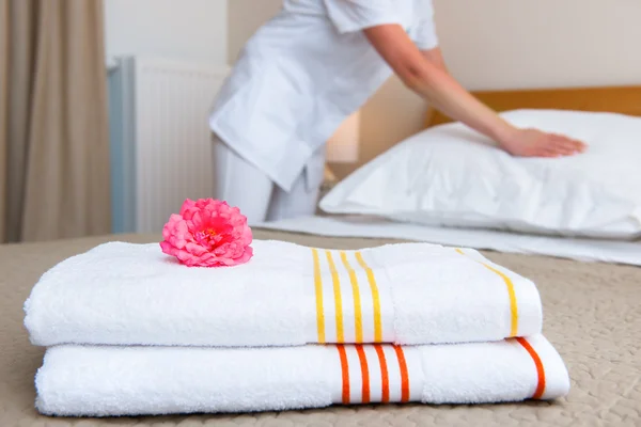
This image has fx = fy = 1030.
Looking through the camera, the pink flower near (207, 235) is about 0.732 metres away.
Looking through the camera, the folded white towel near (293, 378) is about 0.670 metres away.
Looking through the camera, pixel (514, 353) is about 0.684 metres away.
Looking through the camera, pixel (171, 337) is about 0.672 metres away.
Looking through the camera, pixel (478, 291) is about 0.682 metres away.
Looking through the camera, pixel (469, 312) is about 0.679 metres away.
